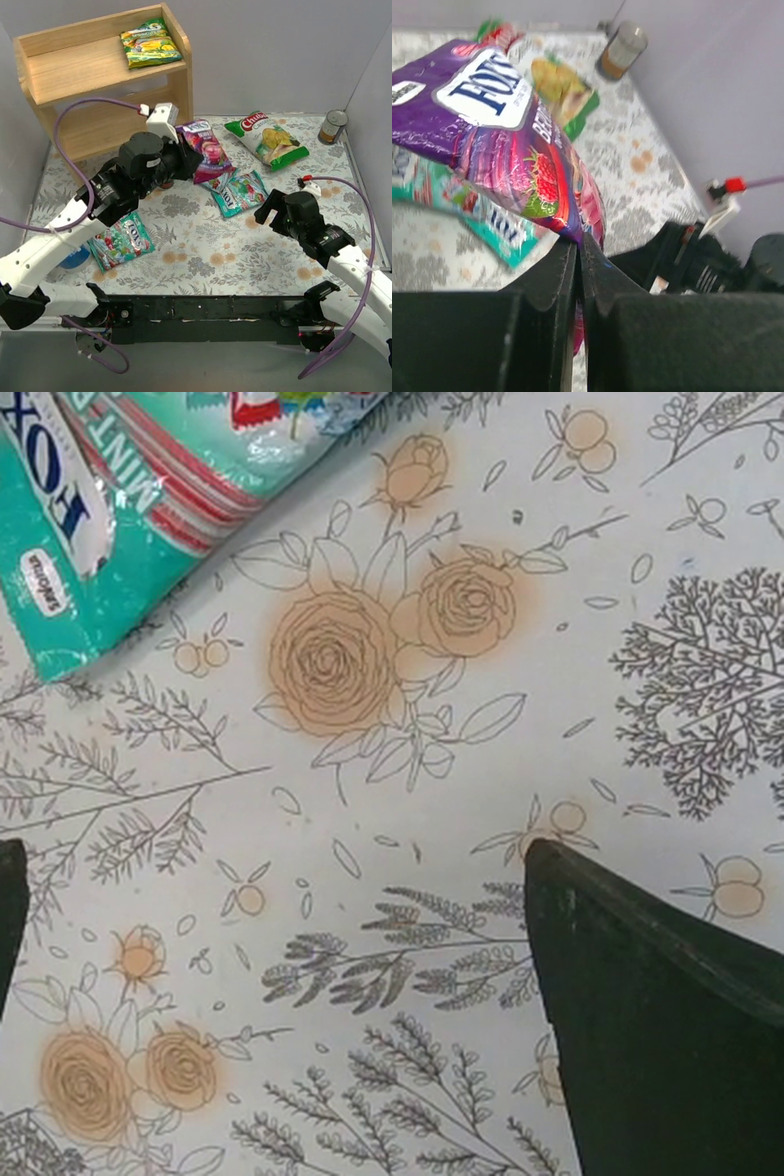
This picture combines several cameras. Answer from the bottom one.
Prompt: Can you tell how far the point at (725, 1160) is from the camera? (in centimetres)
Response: 8.7

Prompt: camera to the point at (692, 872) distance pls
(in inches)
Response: 9.1

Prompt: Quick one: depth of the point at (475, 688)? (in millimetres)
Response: 242

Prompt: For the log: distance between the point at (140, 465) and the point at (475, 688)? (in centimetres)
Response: 11.1

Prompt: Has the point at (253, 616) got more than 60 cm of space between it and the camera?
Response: nope

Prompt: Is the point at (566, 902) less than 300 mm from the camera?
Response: yep

